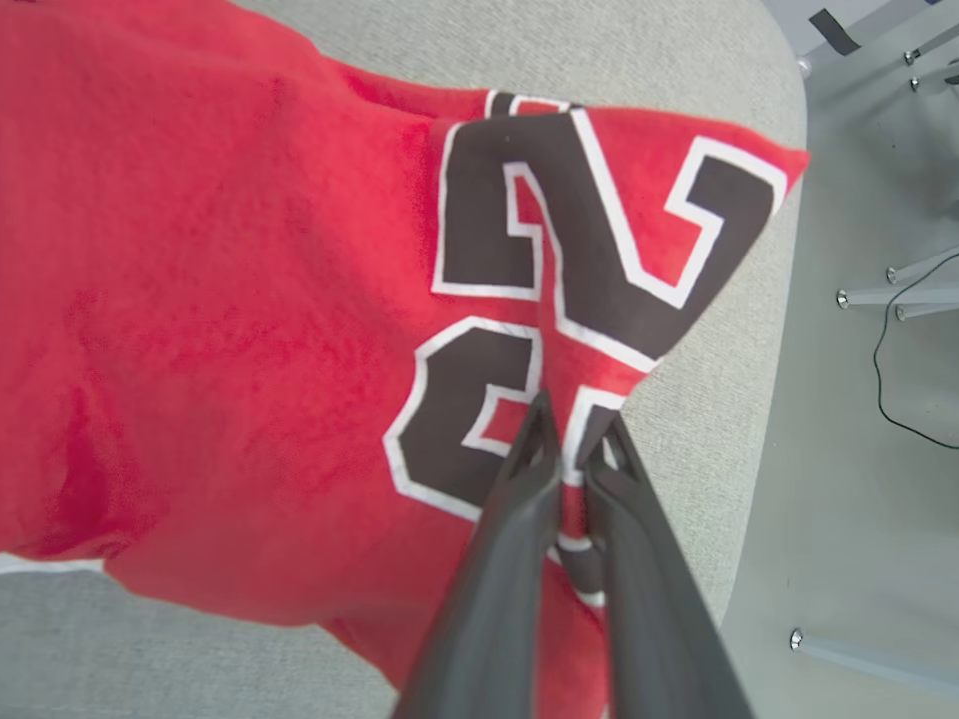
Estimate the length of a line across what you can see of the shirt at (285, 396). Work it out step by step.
Actual span: about 15.0 cm
Opposite edges: (232, 616), (364, 72)
Apparent span = sqrt((364 - 232)^2 + (616 - 72)^2) = 560 px
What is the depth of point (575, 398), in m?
0.088
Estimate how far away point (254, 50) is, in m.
0.128
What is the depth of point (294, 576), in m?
0.113
